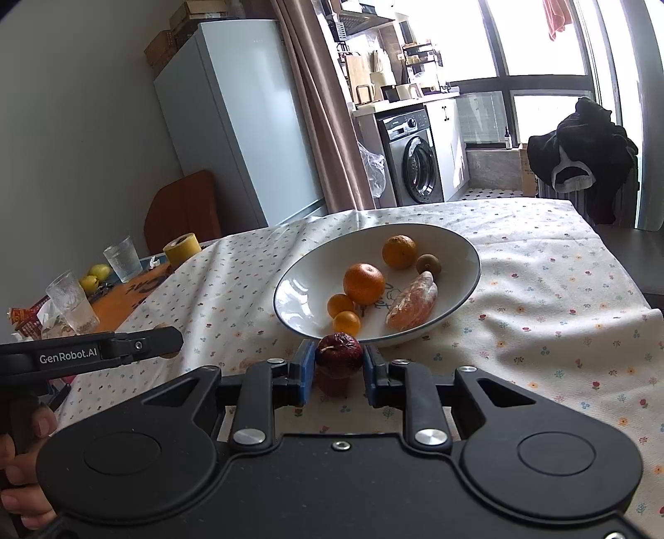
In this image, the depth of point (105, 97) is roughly 91.1 cm.
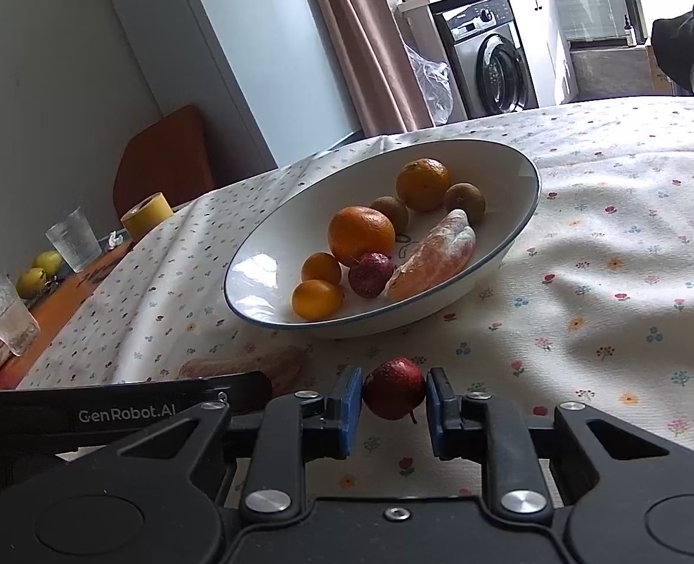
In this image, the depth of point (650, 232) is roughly 19.5 cm.
